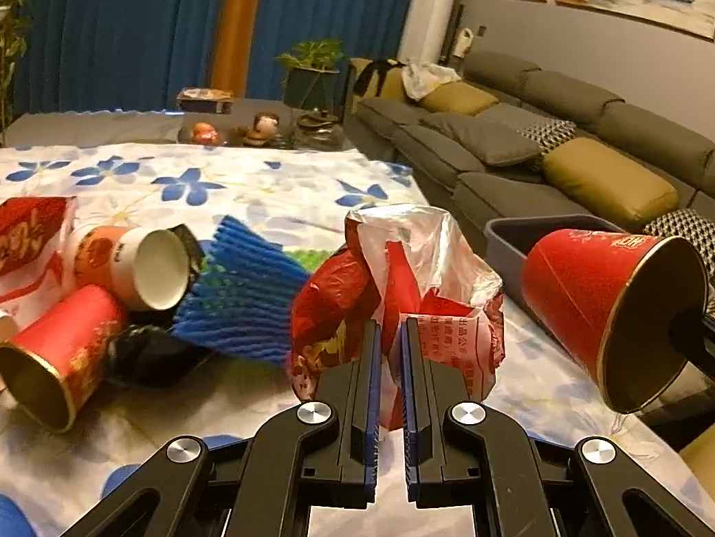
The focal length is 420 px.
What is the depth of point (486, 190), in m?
1.616
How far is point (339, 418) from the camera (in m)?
0.078
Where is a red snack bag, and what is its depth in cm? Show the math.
Pixel: (409, 249)
Edges: (291, 317), (502, 317)
Size in the image = 502 - 291 = 211 px
Actual size ≈ 7.8 cm
Depth = focal length * actual size / size in the image = 420 * 7.8 / 211 = 15.5 cm
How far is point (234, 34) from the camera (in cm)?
275.8
